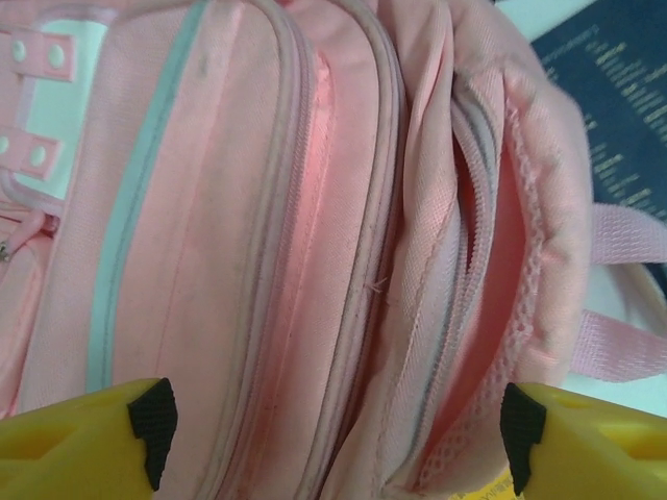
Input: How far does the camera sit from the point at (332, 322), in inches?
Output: Around 5.7 in
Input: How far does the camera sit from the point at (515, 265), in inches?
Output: Around 5.0 in
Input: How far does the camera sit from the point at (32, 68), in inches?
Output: Around 9.4 in
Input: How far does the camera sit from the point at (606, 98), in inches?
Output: Around 6.6 in
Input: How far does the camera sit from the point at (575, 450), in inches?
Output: Around 2.7 in
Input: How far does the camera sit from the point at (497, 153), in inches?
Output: Around 4.9 in
